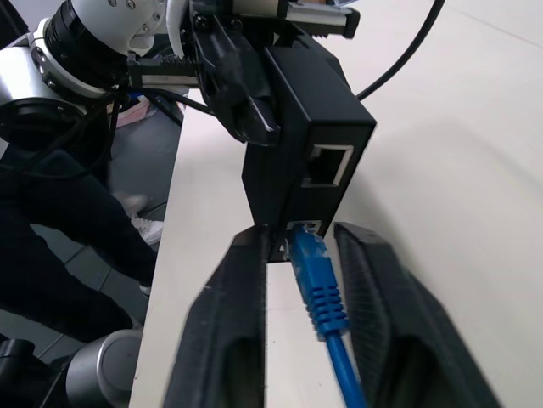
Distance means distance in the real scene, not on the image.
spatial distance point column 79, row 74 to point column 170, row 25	0.12 metres
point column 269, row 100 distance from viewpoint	0.10 metres
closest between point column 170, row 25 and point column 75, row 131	Point column 170, row 25
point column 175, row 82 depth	0.15 metres
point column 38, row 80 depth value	0.23 metres
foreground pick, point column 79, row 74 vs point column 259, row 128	Point column 259, row 128
